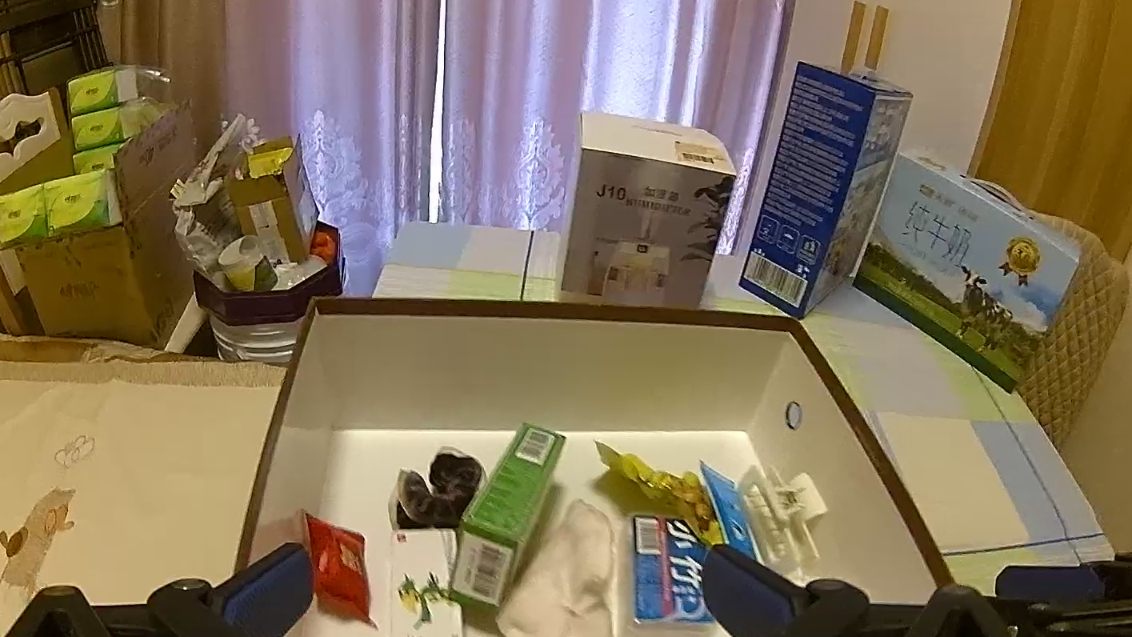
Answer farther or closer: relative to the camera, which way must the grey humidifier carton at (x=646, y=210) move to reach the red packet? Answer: Closer
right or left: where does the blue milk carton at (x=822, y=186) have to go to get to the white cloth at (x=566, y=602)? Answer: Left
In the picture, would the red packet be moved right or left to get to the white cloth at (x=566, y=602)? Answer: Right
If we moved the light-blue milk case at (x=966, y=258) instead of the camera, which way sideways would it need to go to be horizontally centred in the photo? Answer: Left
